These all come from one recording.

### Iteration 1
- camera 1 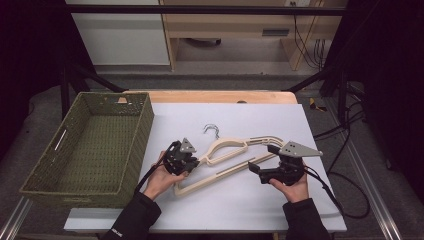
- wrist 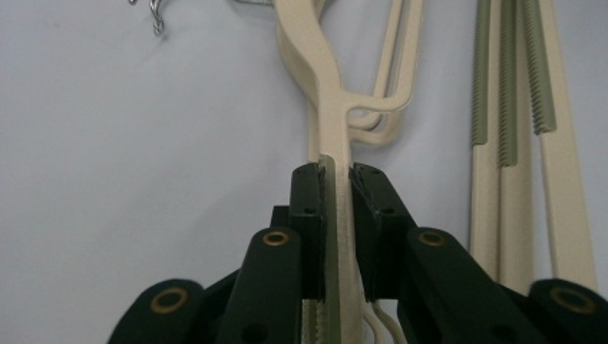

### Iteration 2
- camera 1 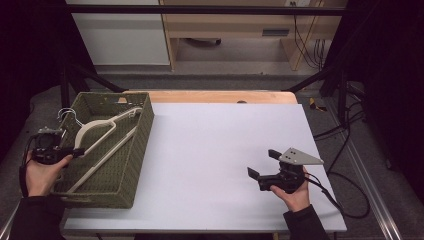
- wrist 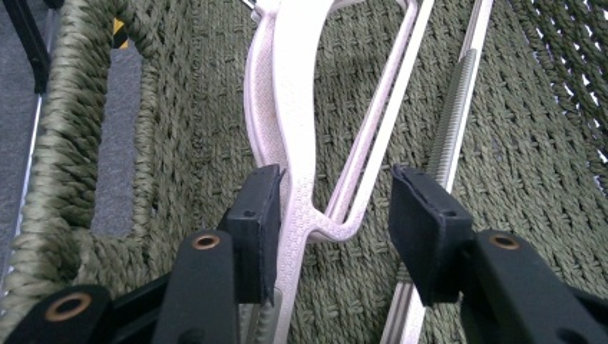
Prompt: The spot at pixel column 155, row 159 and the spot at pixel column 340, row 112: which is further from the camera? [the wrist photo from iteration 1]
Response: The spot at pixel column 155, row 159

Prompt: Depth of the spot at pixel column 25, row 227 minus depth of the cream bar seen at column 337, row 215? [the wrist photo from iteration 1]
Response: 0.046 m

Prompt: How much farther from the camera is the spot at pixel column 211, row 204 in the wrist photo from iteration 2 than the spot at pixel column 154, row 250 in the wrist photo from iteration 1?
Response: 0.059 m

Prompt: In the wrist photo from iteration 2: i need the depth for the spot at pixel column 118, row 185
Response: 0.847 m

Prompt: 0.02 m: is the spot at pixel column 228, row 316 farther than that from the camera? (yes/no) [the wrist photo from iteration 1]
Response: Yes

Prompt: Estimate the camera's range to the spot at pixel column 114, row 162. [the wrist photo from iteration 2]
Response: 0.872 m

